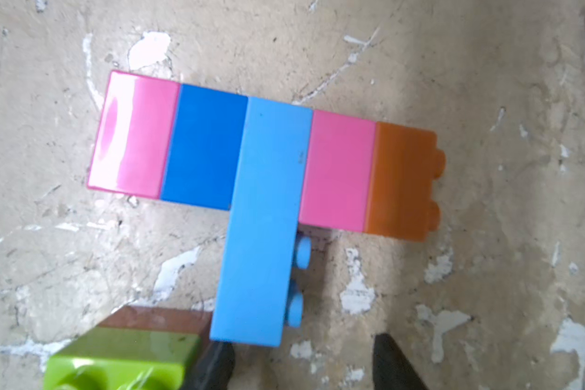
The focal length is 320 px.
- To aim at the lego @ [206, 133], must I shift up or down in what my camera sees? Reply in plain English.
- I'd say up.
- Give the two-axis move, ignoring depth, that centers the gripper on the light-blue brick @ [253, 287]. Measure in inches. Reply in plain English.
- It needs 0.5 inches to the left and 0.9 inches up.
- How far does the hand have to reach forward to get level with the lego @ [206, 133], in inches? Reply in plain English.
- It's 0.8 inches.
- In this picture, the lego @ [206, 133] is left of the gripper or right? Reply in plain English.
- Left, that's it.
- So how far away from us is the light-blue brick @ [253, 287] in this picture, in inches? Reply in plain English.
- Its depth is about 3.4 inches.
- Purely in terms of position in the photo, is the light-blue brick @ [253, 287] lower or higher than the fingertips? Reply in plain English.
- The light-blue brick @ [253, 287] is higher in the photo.
